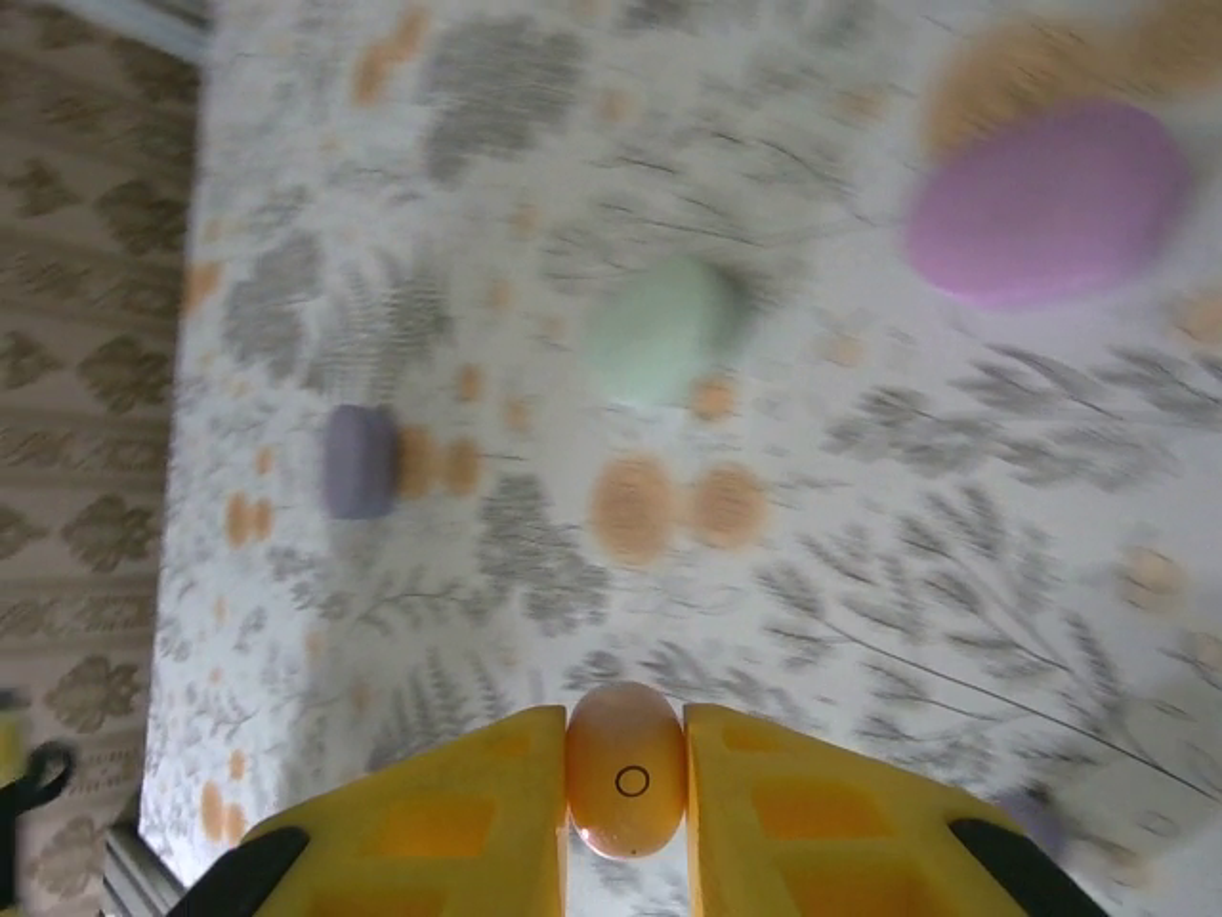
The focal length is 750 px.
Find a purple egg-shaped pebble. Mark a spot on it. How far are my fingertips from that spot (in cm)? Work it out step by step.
Where the fingertips would meet: pixel (626, 742), depth ≈ 9.3 cm
Purple egg-shaped pebble: pixel (1058, 205), depth ≈ 16.8 cm
Ahead = object depth - fingertip depth = 16.8 - 9.3 = 7.5 cm
Right of the fingertips ≈ 10.0 cm
Down from the fingertips ≈ -9.3 cm
Total distance = √(ahead² + right² + down²) = √(7.5² + 10.0² + (-9.3)²) = 15.6 cm
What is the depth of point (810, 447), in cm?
23.4
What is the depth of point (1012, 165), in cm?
17.5
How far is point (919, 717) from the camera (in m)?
0.206
